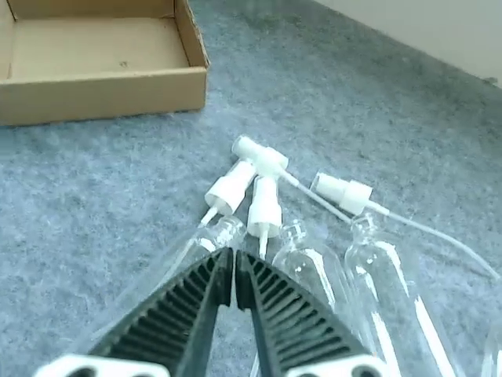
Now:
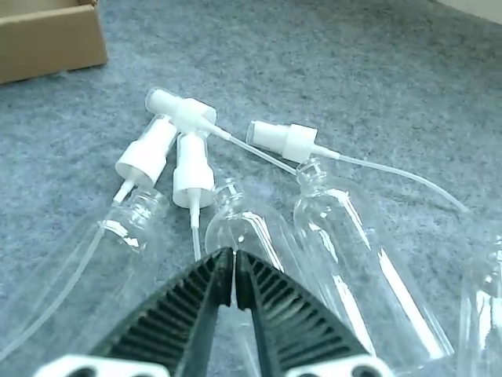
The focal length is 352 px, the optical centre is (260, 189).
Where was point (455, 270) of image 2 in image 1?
[482, 328]
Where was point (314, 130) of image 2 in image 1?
[370, 188]
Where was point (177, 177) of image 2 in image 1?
[252, 211]
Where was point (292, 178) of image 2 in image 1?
[344, 225]
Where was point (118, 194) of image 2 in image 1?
[205, 217]
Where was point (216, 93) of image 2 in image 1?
[288, 143]
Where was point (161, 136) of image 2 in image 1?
[243, 175]
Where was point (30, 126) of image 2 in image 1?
[141, 152]
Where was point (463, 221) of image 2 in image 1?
[495, 286]
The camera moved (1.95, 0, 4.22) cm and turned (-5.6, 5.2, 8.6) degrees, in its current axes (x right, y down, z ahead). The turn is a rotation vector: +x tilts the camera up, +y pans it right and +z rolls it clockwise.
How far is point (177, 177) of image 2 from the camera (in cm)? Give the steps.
Same point in image 1: (252, 211)
Lens distortion: small
With the camera's turn undone = (252, 211) rotated by (5.6, -5.2, -8.6) degrees = (221, 180)
Disparity in x = 221 - 177 = 44 px
Pixels from centre = 221 - 260 = -39 px
Depth = (focal length * move right - pixels from centre * move ahead) / disparity = (352 * 1.95 - (-39) * 4.22) / 44 = (686.4 - (-164.58)) / 44 = 850.98 / 44 = 19.3 cm
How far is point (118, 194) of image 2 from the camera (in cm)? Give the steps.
Same point in image 1: (205, 217)
Lens distortion: small
With the camera's turn undone = (205, 217) rotated by (5.6, -5.2, -8.6) degrees = (174, 193)
Disparity in x = 174 - 118 = 56 px
Pixels from centre = 174 - 260 = -86 px
Depth = (focal length * move right - pixels from centre * move ahead) / disparity = (352 * 1.95 - (-86) * 4.22) / 56 = (686.4 - (-362.92)) / 56 = 1049.32 / 56 = 18.7 cm
